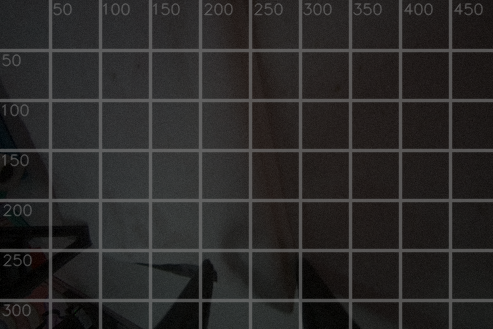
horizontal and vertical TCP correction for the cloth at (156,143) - Left by 1.8 inches / up by 2.2 inches
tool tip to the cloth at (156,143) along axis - 1.0 inches
